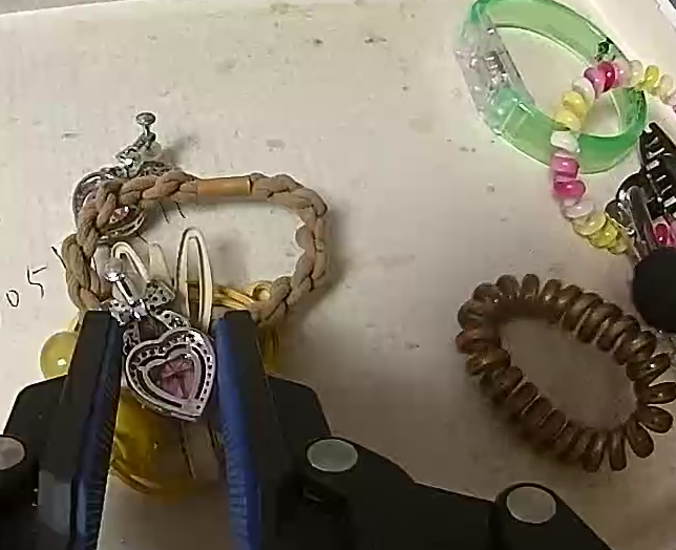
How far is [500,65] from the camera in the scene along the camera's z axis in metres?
0.194

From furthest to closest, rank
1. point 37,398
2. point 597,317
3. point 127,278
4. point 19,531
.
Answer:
point 597,317
point 127,278
point 37,398
point 19,531

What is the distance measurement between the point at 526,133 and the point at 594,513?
11.2 centimetres

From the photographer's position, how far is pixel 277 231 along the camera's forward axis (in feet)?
0.542

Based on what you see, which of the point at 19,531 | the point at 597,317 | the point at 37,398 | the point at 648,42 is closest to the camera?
the point at 19,531

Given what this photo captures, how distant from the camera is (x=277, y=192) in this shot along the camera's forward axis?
0.156 m

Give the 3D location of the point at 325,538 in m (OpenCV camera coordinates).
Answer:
(0.000, 0.032, 0.075)

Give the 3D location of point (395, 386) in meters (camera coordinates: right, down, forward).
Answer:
(0.014, 0.027, 0.154)

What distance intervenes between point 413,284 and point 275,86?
7.3 cm

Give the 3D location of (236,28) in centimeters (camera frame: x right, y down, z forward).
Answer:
(-3.1, -7.9, 19.6)

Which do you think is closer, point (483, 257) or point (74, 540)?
point (74, 540)

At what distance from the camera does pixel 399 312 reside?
0.164 meters

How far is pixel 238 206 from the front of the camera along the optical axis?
16.5cm

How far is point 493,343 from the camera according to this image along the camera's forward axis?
0.157m

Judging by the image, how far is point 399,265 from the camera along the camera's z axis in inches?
6.68

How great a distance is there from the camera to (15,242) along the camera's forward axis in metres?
0.145

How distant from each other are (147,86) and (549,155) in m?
0.125

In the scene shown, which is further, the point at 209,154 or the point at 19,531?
the point at 209,154

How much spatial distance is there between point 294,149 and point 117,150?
4.9cm

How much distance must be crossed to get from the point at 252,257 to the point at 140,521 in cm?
6.9

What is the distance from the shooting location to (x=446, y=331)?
0.165 meters

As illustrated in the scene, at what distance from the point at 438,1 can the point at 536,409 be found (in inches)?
6.07

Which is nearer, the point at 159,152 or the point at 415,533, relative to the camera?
the point at 415,533
